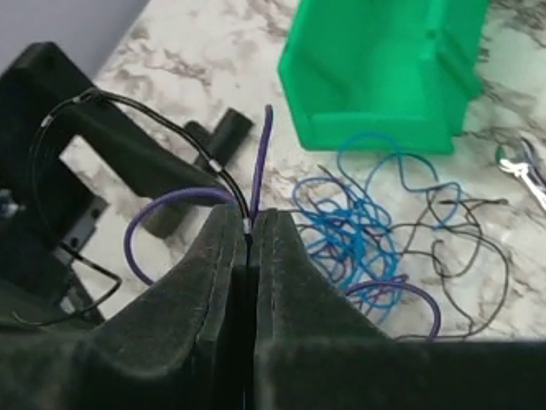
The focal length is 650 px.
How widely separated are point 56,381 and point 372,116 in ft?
1.336

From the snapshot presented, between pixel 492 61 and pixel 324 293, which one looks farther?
pixel 492 61

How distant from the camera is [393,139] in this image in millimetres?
425

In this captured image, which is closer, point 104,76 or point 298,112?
point 298,112

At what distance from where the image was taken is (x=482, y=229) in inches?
15.96

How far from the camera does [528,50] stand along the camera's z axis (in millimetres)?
427

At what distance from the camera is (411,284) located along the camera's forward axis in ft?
1.388

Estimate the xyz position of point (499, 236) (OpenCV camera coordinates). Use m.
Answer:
(0.139, 0.019, 0.398)

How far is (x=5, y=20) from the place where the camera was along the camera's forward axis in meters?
0.719

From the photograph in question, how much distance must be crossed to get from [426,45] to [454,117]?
0.063 meters

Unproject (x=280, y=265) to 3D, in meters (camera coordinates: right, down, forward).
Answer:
(0.001, 0.009, 0.104)

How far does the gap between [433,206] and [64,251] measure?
0.235 metres

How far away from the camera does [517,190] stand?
15.76 inches

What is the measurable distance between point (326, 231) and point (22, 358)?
1.447 feet

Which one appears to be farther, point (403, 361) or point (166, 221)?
point (166, 221)

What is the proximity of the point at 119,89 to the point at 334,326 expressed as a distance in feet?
2.206

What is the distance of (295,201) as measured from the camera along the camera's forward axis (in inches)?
19.89

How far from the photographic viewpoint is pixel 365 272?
1.455 feet

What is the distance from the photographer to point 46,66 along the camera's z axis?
1.010ft

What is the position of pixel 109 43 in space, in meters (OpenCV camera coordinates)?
(-0.206, -0.203, 0.799)

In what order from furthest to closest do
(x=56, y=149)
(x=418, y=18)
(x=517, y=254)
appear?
(x=418, y=18)
(x=517, y=254)
(x=56, y=149)

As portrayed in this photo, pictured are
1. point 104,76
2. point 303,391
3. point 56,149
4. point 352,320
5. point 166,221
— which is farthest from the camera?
point 104,76

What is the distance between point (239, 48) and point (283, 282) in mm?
541
